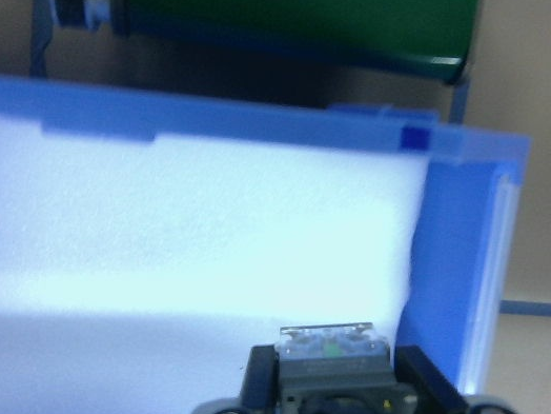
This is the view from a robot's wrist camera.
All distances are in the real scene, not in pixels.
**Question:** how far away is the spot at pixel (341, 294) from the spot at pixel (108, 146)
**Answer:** It comes to 6.1 inches.

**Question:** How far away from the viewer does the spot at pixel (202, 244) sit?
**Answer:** Its depth is about 10.9 inches.

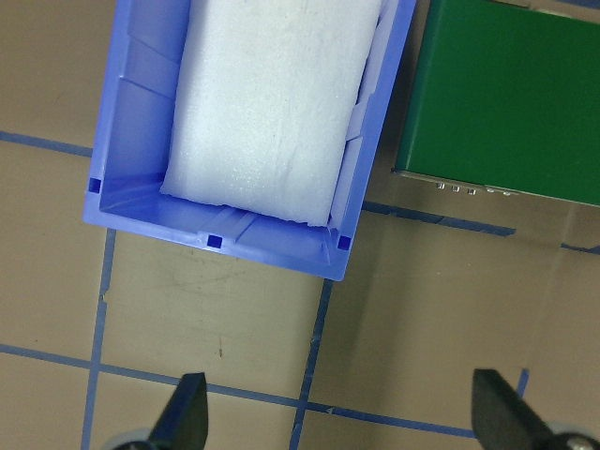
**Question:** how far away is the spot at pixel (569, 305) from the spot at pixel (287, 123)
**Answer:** It comes to 14.3 inches.

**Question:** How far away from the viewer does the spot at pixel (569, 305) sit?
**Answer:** Its depth is about 18.7 inches.

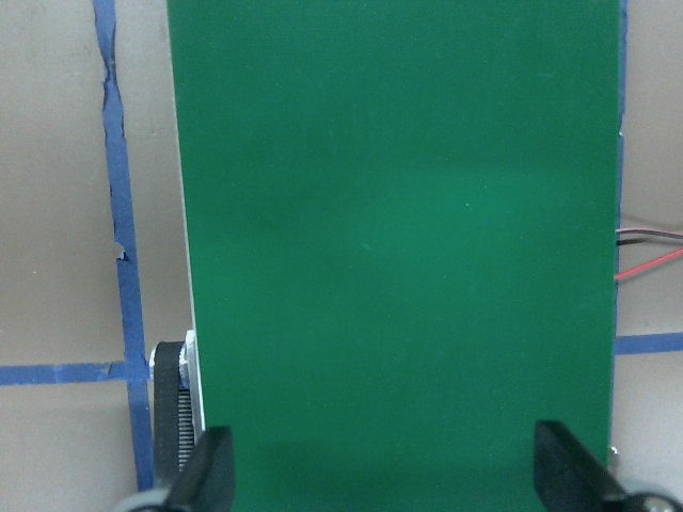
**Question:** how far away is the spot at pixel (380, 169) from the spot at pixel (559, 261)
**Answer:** It comes to 2.7 inches.

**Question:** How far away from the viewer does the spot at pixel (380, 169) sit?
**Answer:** Its depth is about 6.5 inches.

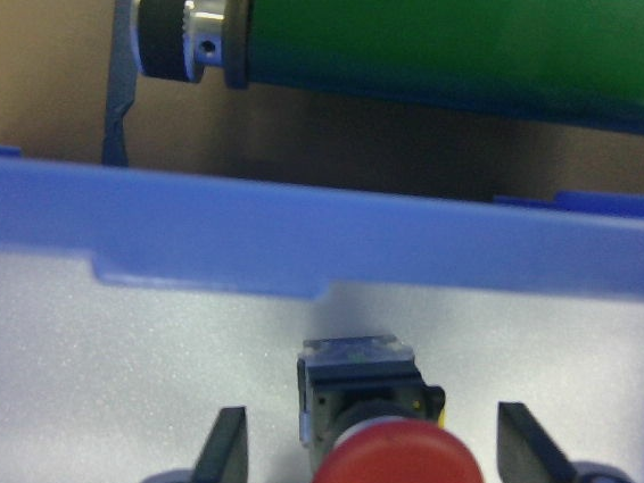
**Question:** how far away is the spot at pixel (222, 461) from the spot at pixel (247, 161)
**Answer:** It comes to 4.2 inches.

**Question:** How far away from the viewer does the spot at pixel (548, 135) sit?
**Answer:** Its depth is about 8.1 inches.

